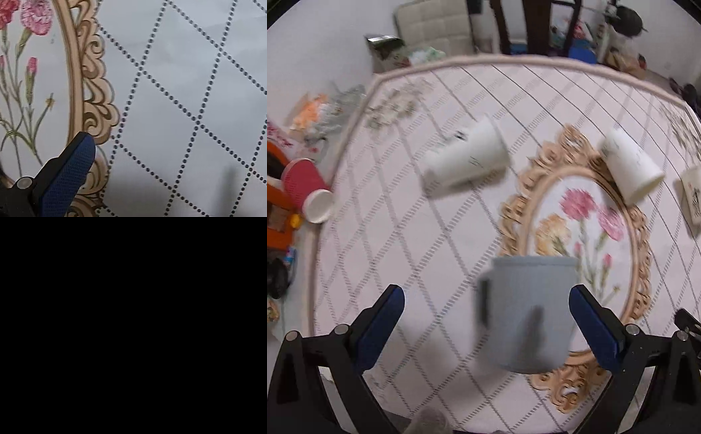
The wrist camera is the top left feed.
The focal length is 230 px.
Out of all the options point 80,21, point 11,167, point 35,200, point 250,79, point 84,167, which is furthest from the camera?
point 11,167

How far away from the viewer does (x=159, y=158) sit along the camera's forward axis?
0.599ft

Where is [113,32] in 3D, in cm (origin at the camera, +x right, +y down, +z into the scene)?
(-1.9, -6.3, 18.5)

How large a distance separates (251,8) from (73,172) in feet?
0.604

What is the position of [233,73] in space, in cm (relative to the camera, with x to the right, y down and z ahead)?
(8.1, -2.8, 17.0)

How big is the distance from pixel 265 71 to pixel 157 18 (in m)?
0.102

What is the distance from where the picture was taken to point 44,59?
19.7 cm

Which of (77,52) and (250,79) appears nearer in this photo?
(250,79)

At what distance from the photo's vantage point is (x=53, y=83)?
0.643 feet

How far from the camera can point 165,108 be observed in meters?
0.180

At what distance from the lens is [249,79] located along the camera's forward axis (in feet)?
0.549

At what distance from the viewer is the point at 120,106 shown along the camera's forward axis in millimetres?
186

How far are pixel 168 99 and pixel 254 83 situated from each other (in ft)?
0.237

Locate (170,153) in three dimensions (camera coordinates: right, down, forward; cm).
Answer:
(2.8, 3.7, 18.1)

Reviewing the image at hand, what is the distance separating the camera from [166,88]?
0.587 feet

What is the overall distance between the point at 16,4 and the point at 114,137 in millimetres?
170

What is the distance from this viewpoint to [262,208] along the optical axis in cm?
17.0

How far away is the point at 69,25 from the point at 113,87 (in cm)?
7.0

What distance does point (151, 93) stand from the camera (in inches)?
7.14

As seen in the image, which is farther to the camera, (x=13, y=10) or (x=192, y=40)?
(x=13, y=10)

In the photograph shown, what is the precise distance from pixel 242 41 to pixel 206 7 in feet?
0.141

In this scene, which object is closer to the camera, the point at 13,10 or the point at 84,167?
the point at 84,167

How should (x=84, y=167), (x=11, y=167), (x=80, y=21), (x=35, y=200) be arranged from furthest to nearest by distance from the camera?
(x=11, y=167), (x=80, y=21), (x=84, y=167), (x=35, y=200)
